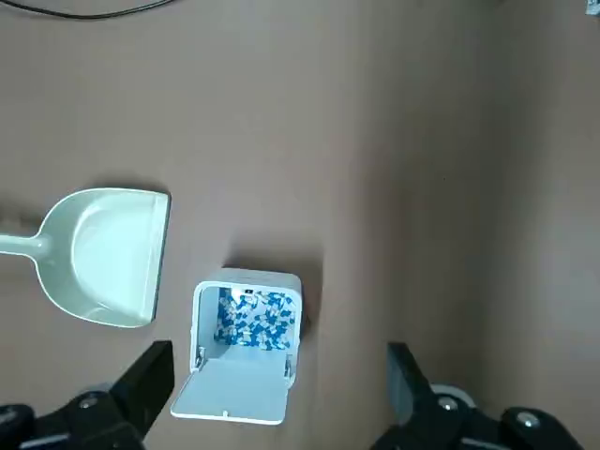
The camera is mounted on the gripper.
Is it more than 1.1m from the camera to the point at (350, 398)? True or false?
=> false
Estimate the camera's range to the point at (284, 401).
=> 0.45m
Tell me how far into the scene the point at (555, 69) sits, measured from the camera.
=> 0.57m
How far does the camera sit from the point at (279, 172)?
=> 0.60m
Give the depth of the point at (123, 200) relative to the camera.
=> 0.60m
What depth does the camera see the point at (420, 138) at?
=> 0.59m
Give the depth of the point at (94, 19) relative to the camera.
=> 0.58m
